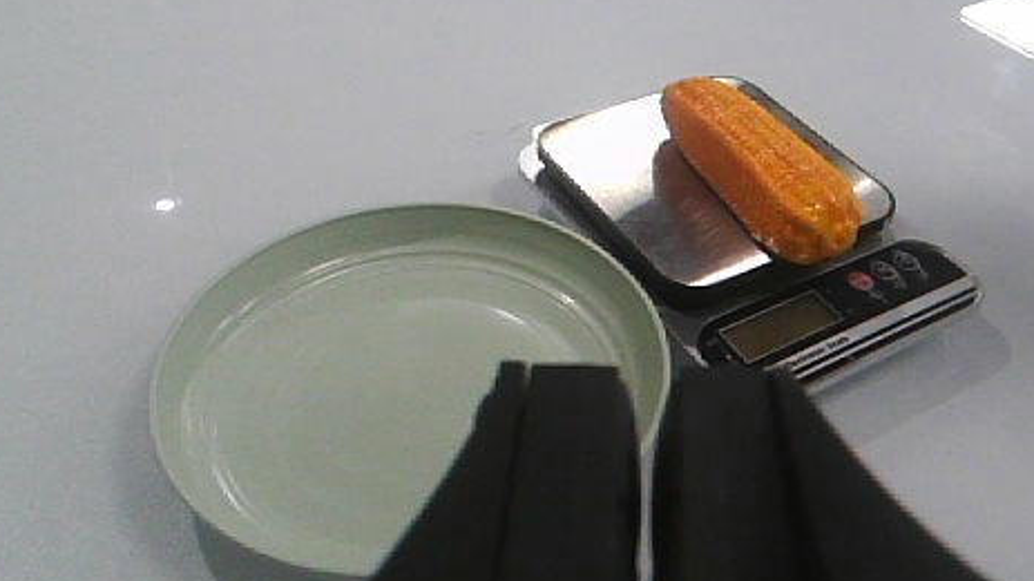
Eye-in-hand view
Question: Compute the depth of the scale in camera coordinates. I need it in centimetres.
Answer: Around 47.4 cm

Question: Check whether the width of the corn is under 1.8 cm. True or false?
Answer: False

